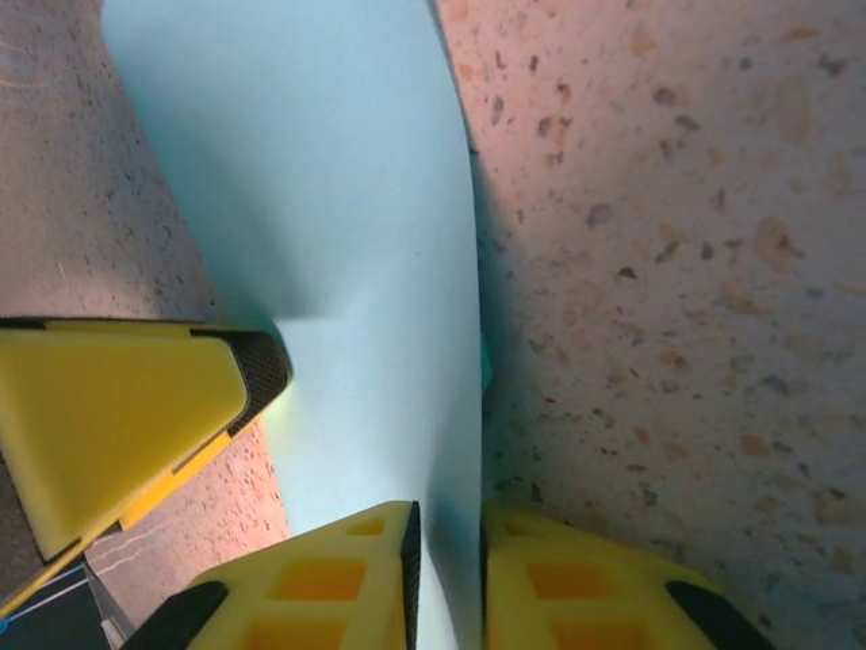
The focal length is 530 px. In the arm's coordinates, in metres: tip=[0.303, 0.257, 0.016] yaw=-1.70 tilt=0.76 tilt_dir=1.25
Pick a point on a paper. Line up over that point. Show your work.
Paper: pixel (302, 122)
Going straight down, the gripper lands at: (455, 518)
Gap right in the image: about -0.042 m
Gap up in the image: about 0.068 m
Image right, in the arm's axes = (cos(yaw), sin(yaw)) = (cos(-1.70), sin(-1.70)) = (-0.129, -0.992)
Image up, in the arm's axes = (-sin(yaw), cos(yaw)) = (0.992, -0.129)
Move = gap right * image right + gap up * image up = -0.042 * (-0.129, -0.992) + 0.068 * (0.992, -0.129) = (0.073, 0.033) m
Goal = tip + move = (0.303, 0.257) + (0.073, 0.033) = (0.376, 0.290) m
Length of the move = sqrt(0.073^2 + 0.033^2) = 0.080 m
Lined up before moving (within 0.02 m)? 0.080 >= 0.02, so no
